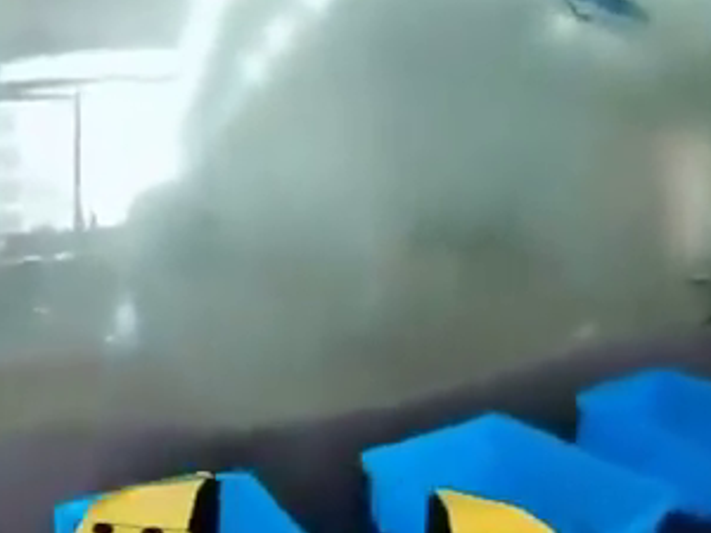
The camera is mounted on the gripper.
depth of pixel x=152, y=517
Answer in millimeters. 82
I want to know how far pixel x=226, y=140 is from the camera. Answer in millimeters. 453
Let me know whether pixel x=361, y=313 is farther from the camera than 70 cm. no
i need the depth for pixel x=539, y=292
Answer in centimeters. 61.9
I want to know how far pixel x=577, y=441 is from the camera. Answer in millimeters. 377
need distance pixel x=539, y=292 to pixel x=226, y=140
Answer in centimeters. 42.2
